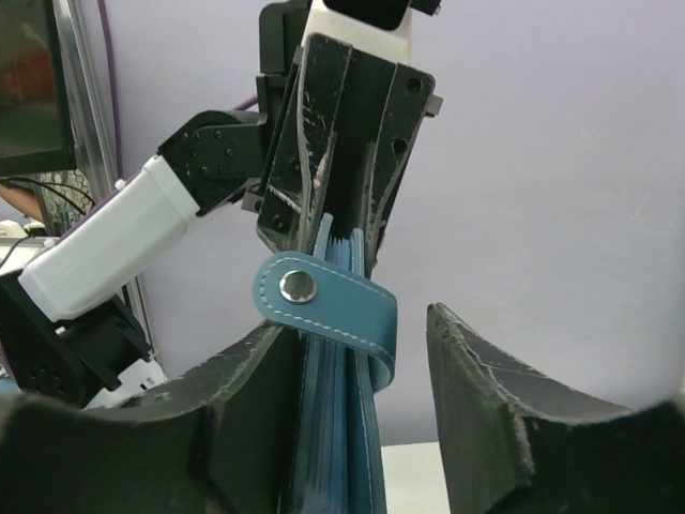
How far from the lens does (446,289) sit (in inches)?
27.83

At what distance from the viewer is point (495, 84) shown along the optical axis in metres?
0.621

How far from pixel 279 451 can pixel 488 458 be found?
59mm

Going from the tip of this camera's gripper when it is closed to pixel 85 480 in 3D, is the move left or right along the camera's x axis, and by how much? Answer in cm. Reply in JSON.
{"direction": "left", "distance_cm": 3.1}

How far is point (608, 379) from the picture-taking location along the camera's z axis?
0.731m

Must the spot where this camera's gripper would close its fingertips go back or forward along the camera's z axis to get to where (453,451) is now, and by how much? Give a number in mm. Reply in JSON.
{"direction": "back", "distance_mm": 45}

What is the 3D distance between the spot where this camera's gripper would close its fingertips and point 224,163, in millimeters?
201

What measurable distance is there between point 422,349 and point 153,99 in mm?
542

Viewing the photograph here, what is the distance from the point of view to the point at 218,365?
0.309 ft

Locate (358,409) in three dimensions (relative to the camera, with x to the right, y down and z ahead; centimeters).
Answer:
(0.4, 4.1, 12.5)

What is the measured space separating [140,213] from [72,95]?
0.412 m

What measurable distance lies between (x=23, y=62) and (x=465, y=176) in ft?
1.839

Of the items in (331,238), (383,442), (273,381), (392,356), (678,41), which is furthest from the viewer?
(383,442)

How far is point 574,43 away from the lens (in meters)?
0.599

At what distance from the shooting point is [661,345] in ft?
2.330

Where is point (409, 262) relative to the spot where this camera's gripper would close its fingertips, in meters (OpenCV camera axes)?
(0.096, -0.008, 0.552)

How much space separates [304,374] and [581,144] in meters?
0.644

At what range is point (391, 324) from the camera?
0.131 metres

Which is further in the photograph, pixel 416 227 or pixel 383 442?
pixel 383 442

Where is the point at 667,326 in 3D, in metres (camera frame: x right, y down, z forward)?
(0.516, 0.110, 0.701)

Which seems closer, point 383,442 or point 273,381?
point 273,381

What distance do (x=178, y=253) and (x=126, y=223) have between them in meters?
0.386

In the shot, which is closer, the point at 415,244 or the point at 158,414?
the point at 158,414

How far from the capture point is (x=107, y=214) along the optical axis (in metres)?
0.339

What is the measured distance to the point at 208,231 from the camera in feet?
2.300

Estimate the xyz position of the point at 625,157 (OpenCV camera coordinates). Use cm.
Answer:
(40.5, -14.1, 63.6)

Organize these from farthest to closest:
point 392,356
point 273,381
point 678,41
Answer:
point 678,41 → point 392,356 → point 273,381
